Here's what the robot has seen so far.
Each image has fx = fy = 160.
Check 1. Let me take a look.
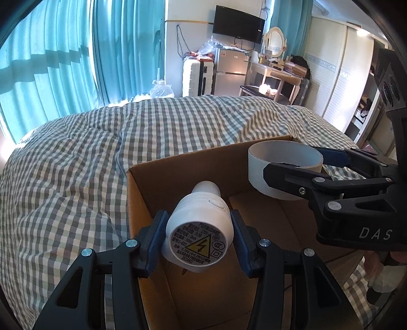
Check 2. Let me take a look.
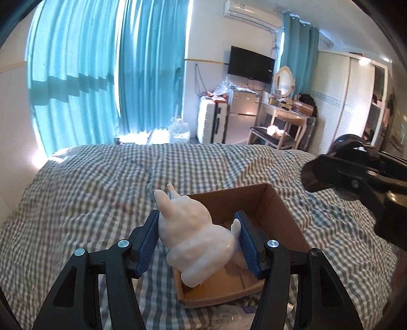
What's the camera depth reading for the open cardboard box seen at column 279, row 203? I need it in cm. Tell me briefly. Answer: Around 27.9 centimeters.
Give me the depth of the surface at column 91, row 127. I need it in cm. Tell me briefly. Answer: It's roughly 116.4 centimeters from the lens.
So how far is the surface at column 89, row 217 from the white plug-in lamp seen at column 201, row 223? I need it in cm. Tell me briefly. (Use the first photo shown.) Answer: They're about 19.4 centimeters apart.
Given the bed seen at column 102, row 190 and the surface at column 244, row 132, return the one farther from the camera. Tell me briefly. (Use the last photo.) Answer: The surface at column 244, row 132 is the more distant one.
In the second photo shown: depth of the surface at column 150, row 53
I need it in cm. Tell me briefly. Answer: 157.1 centimeters, roughly.
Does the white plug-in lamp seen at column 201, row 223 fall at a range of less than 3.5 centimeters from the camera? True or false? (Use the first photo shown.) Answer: False.
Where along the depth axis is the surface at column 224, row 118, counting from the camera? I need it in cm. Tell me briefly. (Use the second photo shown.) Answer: About 182.5 centimeters from the camera.
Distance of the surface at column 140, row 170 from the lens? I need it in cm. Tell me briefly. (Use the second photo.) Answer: About 48.0 centimeters.
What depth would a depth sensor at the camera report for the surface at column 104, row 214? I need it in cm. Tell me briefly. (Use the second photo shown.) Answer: Its depth is about 29.0 centimeters.
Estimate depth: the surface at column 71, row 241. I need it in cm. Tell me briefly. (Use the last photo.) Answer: It's roughly 21.2 centimeters from the lens.
